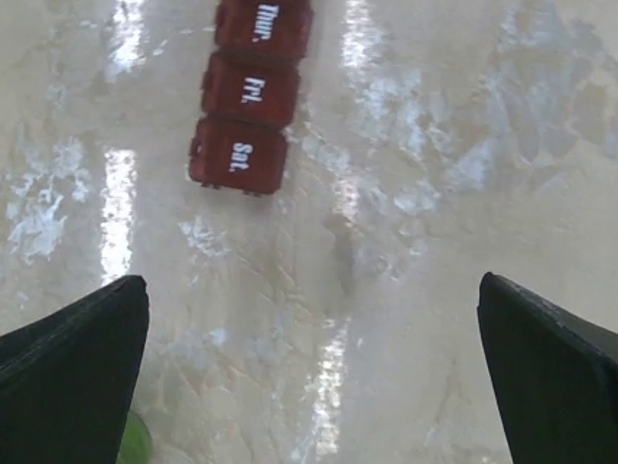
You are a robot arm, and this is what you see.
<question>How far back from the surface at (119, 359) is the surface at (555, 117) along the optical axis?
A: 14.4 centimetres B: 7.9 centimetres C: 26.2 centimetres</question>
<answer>A</answer>
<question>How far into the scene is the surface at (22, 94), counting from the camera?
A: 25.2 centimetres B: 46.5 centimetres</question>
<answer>A</answer>
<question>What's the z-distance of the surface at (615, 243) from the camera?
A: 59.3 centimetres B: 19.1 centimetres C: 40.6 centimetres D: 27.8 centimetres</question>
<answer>D</answer>
